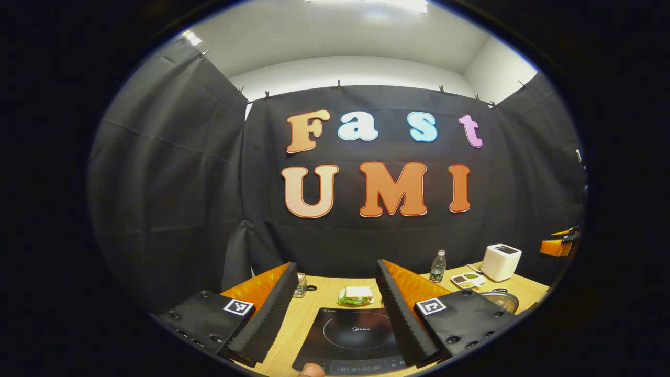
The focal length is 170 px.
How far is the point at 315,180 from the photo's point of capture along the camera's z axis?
891 millimetres

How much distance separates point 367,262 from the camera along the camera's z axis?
32.59 inches

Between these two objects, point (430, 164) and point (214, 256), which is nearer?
point (214, 256)

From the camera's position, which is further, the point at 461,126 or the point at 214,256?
the point at 461,126

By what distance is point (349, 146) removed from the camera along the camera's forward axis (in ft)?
2.916

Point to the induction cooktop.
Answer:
[356, 338]

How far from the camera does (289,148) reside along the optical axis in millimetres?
937

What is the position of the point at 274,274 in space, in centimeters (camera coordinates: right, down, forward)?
(-4.9, 7.8, 11.7)

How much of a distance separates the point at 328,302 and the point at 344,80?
1.546 metres

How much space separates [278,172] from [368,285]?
0.842 meters

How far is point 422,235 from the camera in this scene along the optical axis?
80.1 centimetres

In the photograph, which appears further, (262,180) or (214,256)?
(262,180)

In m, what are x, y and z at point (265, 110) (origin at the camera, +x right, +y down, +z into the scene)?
(-0.483, -0.654, 0.982)

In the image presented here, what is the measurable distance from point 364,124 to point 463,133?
68.7 cm

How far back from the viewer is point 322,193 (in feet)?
2.881

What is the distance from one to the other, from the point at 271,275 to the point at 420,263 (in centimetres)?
95.2

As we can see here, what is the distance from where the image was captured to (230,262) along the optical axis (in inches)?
26.64

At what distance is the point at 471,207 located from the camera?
0.771m
